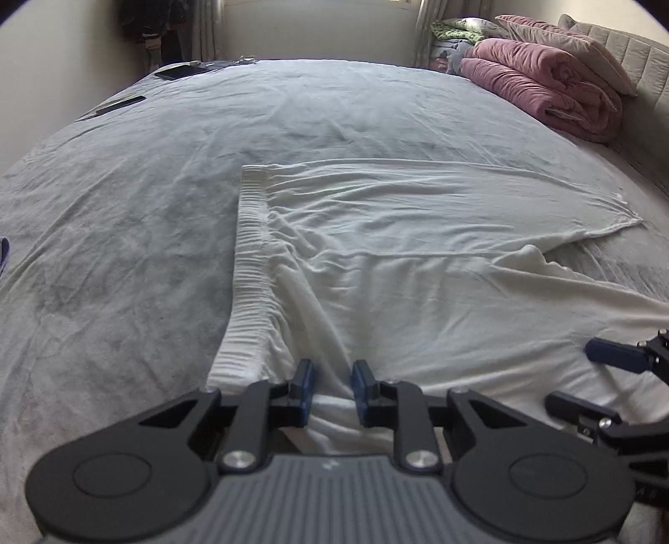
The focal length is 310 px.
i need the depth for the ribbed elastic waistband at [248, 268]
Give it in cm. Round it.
19 centimeters

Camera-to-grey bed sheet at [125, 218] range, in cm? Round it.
25 centimeters

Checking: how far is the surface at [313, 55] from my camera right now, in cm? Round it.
186 centimeters

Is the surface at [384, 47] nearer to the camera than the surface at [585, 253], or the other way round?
the surface at [585, 253]

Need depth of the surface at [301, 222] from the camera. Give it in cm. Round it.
23 centimeters

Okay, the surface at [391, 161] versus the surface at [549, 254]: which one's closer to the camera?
the surface at [549, 254]

